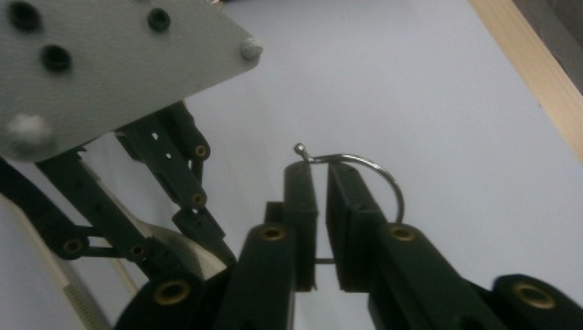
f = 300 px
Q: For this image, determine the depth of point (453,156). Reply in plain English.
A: The z-distance from the camera to point (453,156) is 0.275 meters.
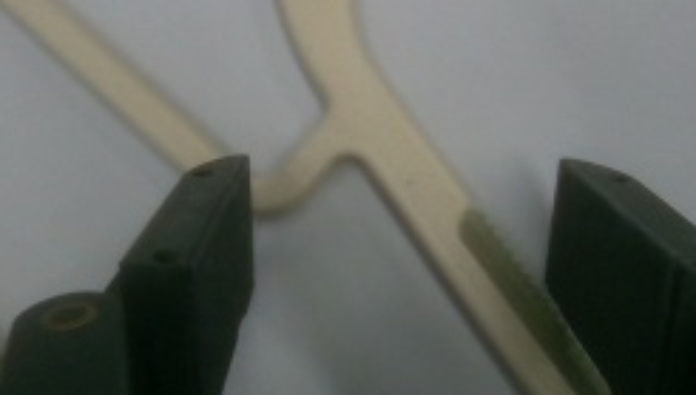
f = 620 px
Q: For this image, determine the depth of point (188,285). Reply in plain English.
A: The z-distance from the camera to point (188,285) is 0.066 meters.
